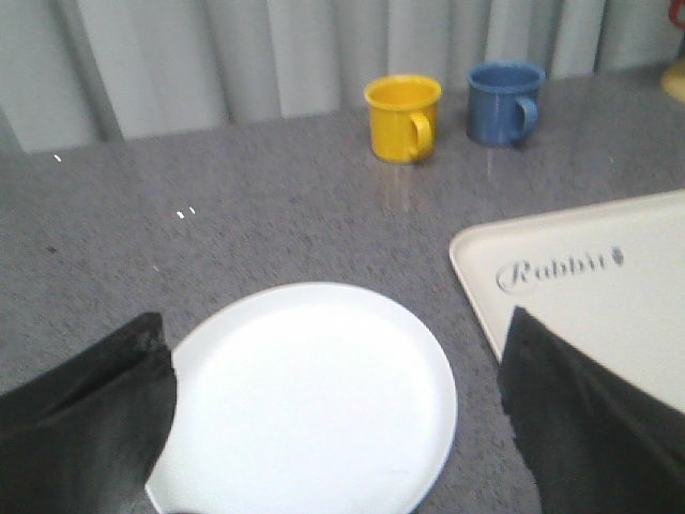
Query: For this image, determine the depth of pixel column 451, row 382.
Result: 316 mm
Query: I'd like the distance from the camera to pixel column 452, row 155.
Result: 546 mm
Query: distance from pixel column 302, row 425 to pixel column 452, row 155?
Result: 329 mm
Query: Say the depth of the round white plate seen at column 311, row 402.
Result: 335 mm
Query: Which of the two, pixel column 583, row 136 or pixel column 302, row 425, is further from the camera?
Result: Pixel column 583, row 136
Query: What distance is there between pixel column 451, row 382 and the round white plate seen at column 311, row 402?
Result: 89 mm
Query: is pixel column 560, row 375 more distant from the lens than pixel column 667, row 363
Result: No
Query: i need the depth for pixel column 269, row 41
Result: 614 mm
